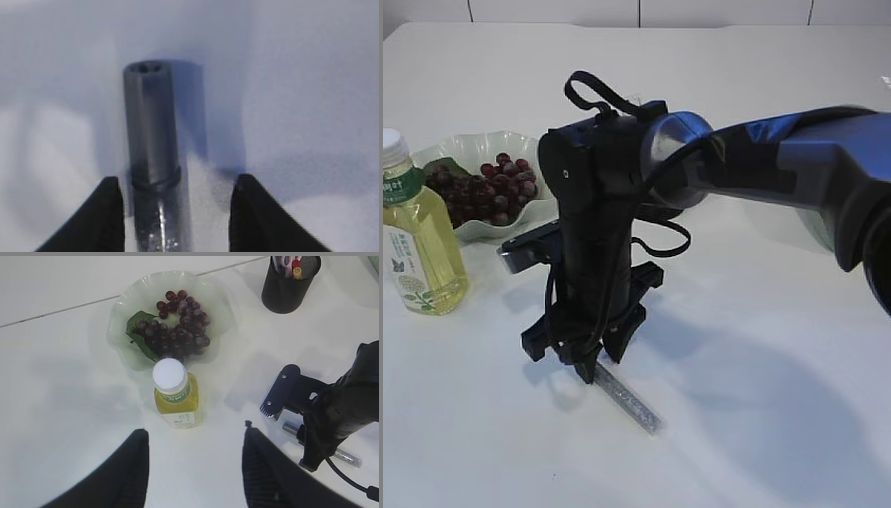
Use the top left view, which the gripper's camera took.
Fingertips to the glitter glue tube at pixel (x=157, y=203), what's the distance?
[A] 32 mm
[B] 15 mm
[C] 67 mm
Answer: [B]
